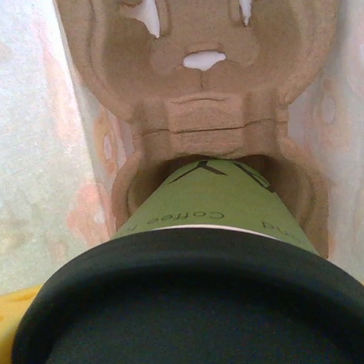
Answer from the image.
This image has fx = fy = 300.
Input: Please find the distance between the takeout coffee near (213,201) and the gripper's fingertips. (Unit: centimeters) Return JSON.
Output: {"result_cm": 3.0}
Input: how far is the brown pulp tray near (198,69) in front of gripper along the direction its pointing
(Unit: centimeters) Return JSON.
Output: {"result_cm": 10.4}
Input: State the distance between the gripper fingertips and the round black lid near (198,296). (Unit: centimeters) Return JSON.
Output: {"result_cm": 3.9}
